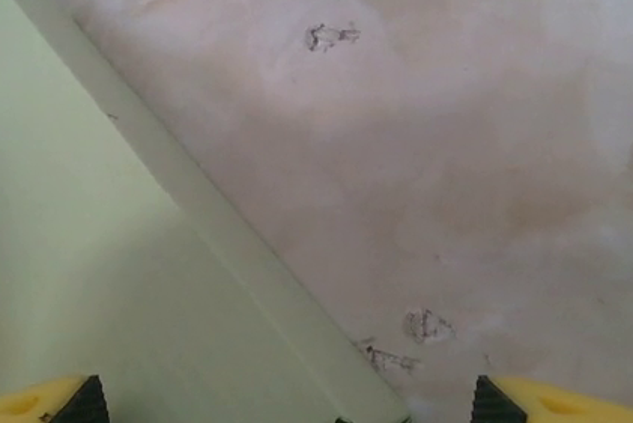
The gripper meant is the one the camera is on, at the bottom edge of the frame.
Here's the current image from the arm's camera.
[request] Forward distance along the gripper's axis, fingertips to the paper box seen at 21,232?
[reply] 30mm.
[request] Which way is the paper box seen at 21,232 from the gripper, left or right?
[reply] It's left for the paper box seen at 21,232.
